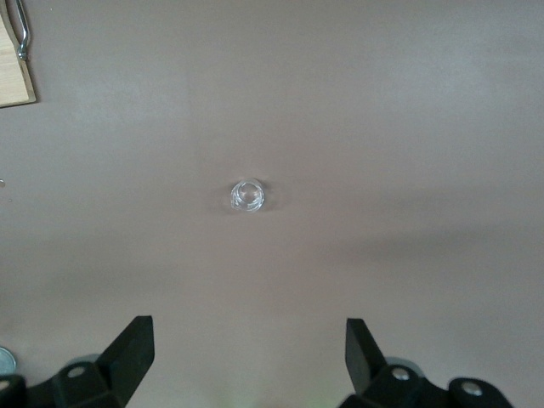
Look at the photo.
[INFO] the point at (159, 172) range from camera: 0.538 m
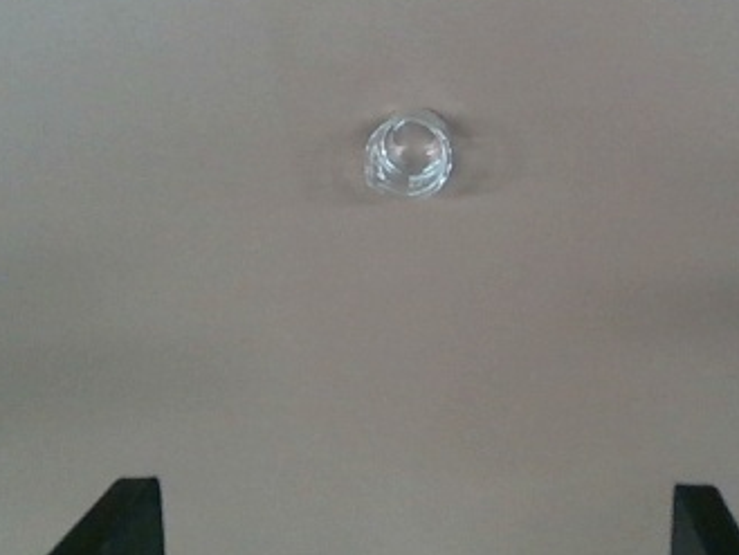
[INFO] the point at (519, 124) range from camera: 0.527 m
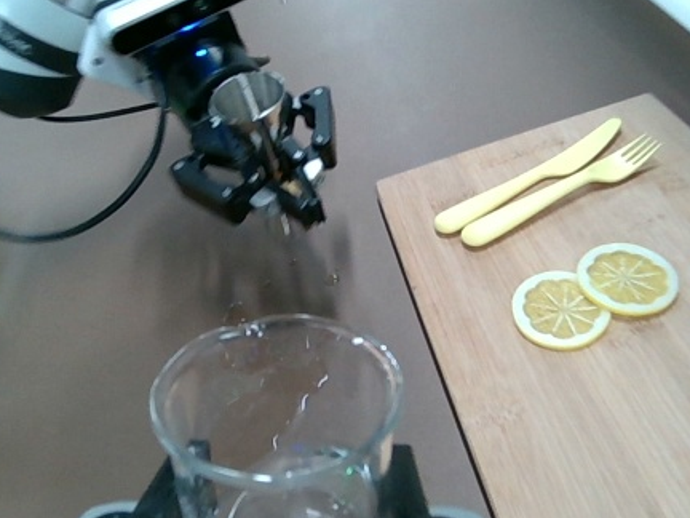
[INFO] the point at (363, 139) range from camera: 0.588 m
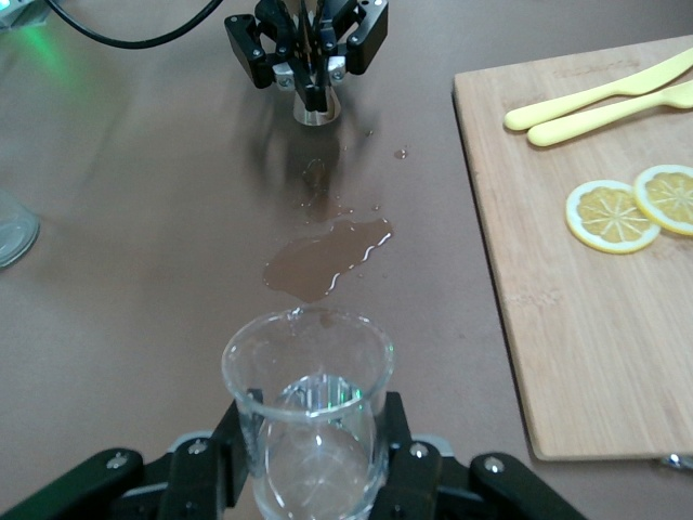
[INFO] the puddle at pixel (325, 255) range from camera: 0.328 m
